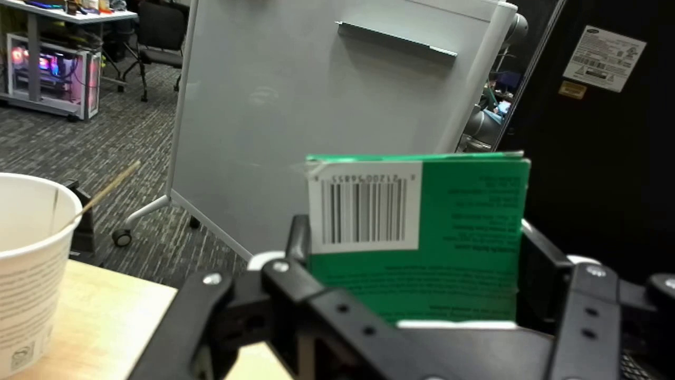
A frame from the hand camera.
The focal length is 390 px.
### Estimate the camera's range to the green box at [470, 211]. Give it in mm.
145 mm

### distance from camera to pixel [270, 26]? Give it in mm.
1309 mm

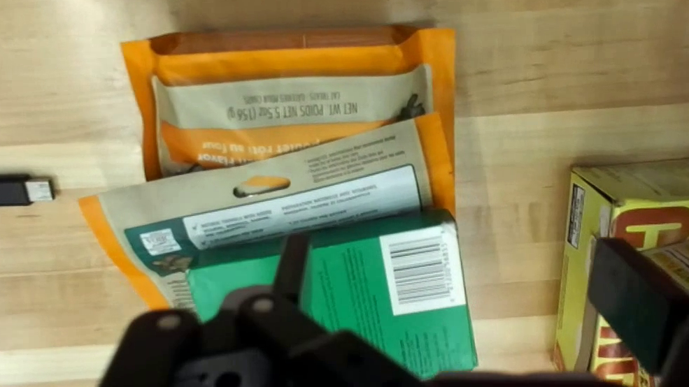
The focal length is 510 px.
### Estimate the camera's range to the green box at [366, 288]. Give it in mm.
248 mm

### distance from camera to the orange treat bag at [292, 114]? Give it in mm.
228 mm

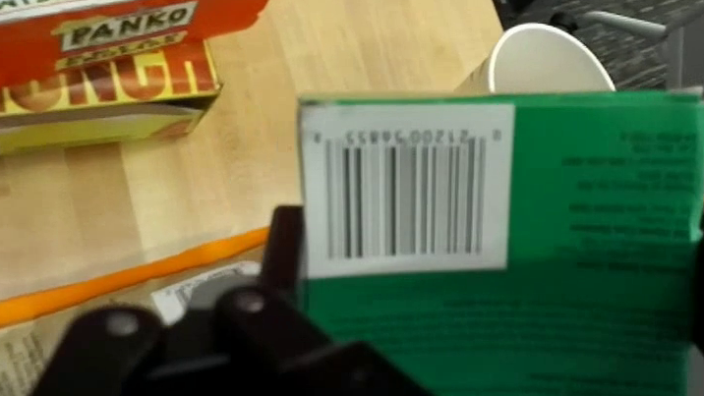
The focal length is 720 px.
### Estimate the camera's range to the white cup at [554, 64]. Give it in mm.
396 mm

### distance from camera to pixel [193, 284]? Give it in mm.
318 mm

